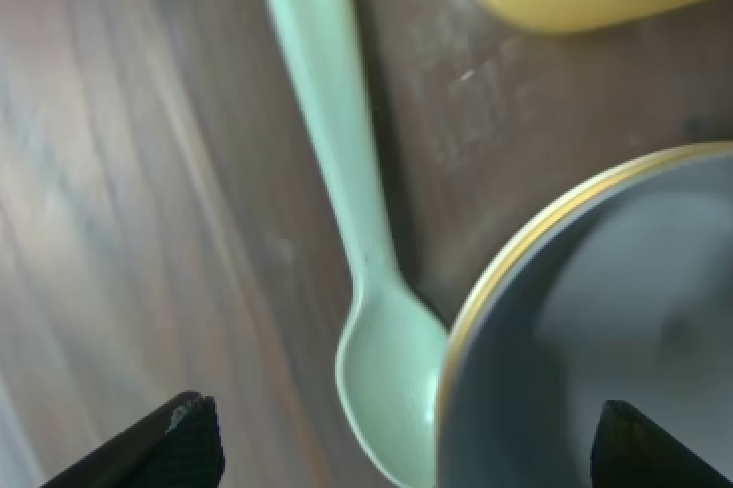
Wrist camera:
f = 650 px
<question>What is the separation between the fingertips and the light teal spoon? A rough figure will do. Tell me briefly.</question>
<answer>That's about 9 cm.</answer>
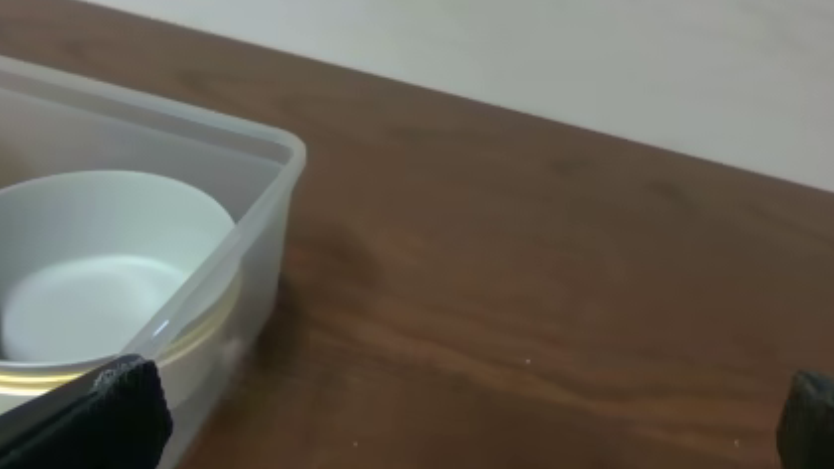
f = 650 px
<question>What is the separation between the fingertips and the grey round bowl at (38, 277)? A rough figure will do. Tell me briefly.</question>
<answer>That's about 28 cm.</answer>
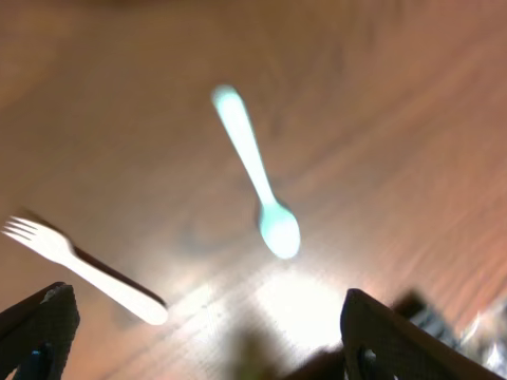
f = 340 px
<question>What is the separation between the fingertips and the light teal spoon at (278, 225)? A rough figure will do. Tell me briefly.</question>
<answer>That's about 23 cm.</answer>
